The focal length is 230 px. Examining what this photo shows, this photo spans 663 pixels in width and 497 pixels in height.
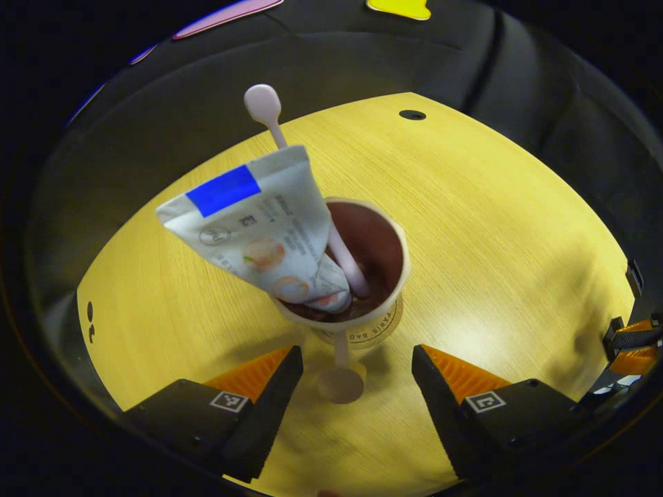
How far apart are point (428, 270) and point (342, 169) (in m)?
0.181

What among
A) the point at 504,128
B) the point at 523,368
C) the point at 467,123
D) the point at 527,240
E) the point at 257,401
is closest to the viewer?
the point at 257,401

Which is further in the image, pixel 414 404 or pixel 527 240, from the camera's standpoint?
pixel 527 240

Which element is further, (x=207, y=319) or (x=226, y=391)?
(x=207, y=319)

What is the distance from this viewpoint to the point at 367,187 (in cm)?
25.3

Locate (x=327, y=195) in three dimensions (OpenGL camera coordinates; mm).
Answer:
(-6, 72, -255)

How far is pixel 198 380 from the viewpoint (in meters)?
0.169

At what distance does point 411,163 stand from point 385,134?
8.8 centimetres

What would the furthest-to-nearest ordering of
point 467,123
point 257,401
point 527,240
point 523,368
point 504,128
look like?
point 504,128 → point 467,123 → point 527,240 → point 523,368 → point 257,401

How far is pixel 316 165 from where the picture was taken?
0.931ft

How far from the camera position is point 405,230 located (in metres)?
0.220

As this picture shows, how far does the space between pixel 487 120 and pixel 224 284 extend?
0.828m

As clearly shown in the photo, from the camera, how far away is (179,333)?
7.74 inches

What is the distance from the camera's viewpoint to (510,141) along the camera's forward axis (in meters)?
0.287

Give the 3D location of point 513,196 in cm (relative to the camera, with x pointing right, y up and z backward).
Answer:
(25.1, 8.7, -22.4)

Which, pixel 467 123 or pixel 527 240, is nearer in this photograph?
pixel 527 240

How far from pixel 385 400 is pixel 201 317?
20.8cm

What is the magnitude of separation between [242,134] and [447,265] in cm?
40.2

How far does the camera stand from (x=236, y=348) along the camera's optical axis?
0.185 metres

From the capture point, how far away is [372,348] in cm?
17.0

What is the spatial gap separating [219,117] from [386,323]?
40.5 centimetres

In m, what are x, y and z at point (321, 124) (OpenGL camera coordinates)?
(-0.025, 0.251, -0.339)

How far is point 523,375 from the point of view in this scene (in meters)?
0.123
